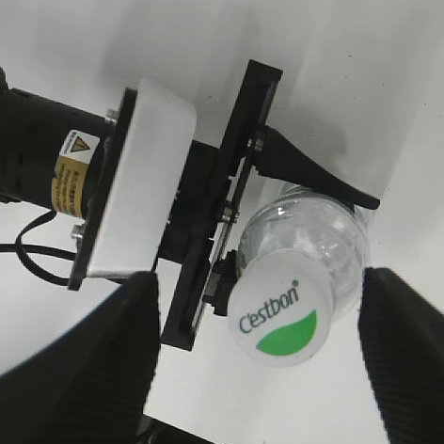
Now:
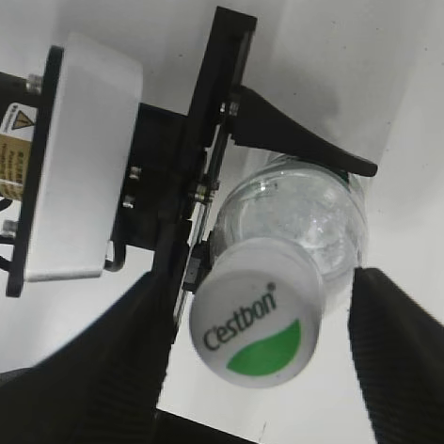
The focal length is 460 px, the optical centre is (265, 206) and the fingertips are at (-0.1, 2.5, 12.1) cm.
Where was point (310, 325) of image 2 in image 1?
[325, 314]
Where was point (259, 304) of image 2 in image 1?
[285, 297]
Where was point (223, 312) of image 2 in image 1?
[255, 303]
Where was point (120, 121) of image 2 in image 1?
[177, 151]
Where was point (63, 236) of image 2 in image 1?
[124, 241]
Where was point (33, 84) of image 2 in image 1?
[111, 117]
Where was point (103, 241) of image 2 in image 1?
[153, 247]
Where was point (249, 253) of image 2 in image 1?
[277, 257]
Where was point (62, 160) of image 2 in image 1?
[129, 178]
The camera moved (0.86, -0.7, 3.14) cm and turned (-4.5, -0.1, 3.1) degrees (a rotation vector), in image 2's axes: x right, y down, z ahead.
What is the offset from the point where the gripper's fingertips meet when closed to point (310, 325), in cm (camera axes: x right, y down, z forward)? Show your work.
Match in image 1: (325, 314)
Lens distortion: small
Corrected for the turn = (325, 314) rotated by (4.5, 0.1, -3.1) degrees = (330, 273)
Shift in y = 273 − 325 = -52 px
Pixels from centre = 273 − 206 = 67 px
Depth = (focal length × move down − pixels from centre × move ahead) / shift = (460 × (-0.7) − 67 × 3.14) / (-52) = (-322 − 210.38) / (-52) = -532.38 / (-52) = 10.2 cm
Right of the camera = (x − centre x) × depth / focal length = (310 − 265) × 10.2 / 460 = 1.0 cm
Down from the camera = (y − centre y) × depth / focal length = (325 − 206) × 10.2 / 460 = 2.6 cm
From the fingertips = (right, down, depth) − fingertips = (1.0, 2.6, 10.2) − (-0.1, 2.5, 12.1) = (1.1, 0.1, -1.9) cm
Would the fingertips close on that exact spot? yes
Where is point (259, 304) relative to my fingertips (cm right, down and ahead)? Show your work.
Match in image 1: (285, 297)
Lens distortion: small
Corrected for the turn = (285, 297) rotated by (4.5, 0.1, -3.1) degrees = (289, 259)
Shift in y = 259 − 304 = -45 px
Pixels from centre = 259 − 206 = 53 px
Depth = (focal length × move down − pixels from centre × move ahead) / shift = (460 × (-0.7) − 53 × 3.14) / (-45) = (-322 − 166.42) / (-45) = -488.42 / (-45) = 10.9 cm
Right of the camera = (x − centre x) × depth / focal length = (259 − 265) × 10.9 / 460 = -0.1 cm
Down from the camera = (y − centre y) × depth / focal length = (304 − 206) × 10.9 / 460 = 2.3 cm
From the fingertips = (right, down, depth) − fingertips = (-0.1, 2.3, 10.9) − (-0.1, 2.5, 12.1) = (0.0, -0.2, -1.2) cm
Would the fingertips close on that exact spot? yes
